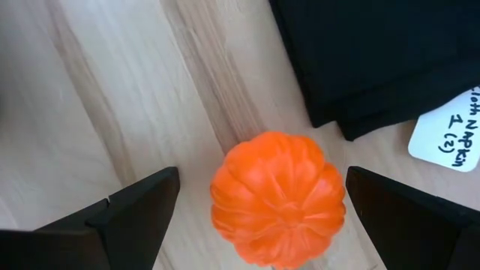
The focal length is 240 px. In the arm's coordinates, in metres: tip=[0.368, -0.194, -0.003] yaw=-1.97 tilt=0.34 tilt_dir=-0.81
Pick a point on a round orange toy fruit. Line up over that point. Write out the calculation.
Round orange toy fruit: pixel (277, 190)
Spot straight below the gripper: (264, 179)
Offset right in the image ≈ -0.003 m
Offset up in the image ≈ 0.003 m
Image right, in the arm's axes = (cos(yaw), sin(yaw)) = (cos(-1.97), sin(-1.97)) = (-0.389, -0.921)
Image up, in the arm's axes = (-sin(yaw), cos(yaw)) = (0.921, -0.389)
Move = offset right * image right + offset up * image up = -0.003 * (-0.389, -0.921) + 0.003 * (0.921, -0.389) = (0.004, 0.002) m
Goal = tip + move = (0.368, -0.194) + (0.004, 0.002) = (0.372, -0.192) m
Length of the move = sqrt(0.004^2 + 0.002^2) = 0.004 m
Lined up to begin with (within 0.02 m)? 0.004 < 0.02, so yes
